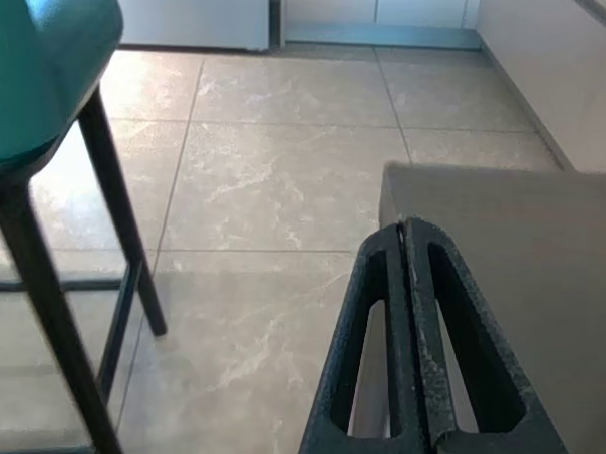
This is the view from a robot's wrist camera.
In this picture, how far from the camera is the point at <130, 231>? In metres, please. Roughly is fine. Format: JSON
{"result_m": 1.04}
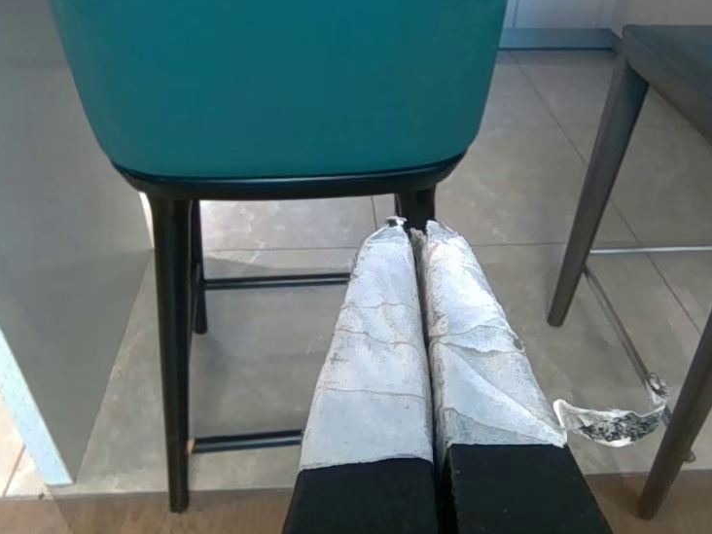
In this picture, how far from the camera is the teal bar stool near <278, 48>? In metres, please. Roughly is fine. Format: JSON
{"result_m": 0.50}
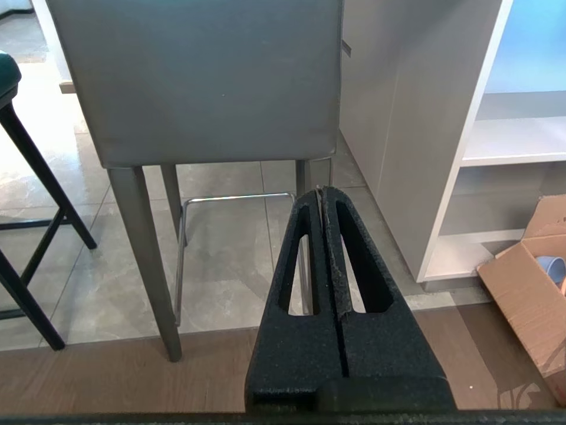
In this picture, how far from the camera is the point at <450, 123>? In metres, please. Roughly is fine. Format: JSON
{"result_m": 0.76}
